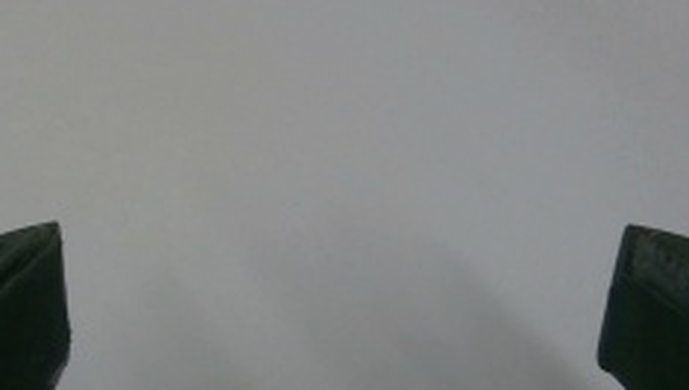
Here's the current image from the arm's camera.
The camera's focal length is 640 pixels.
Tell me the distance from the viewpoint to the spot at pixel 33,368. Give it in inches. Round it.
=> Maybe 3 inches.
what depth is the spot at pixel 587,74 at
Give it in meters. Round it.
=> The depth is 0.26 meters.
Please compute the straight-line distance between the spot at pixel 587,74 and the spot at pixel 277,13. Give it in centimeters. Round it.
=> About 13 centimeters apart.
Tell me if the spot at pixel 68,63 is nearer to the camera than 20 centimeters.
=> No
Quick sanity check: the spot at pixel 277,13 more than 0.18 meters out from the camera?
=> Yes
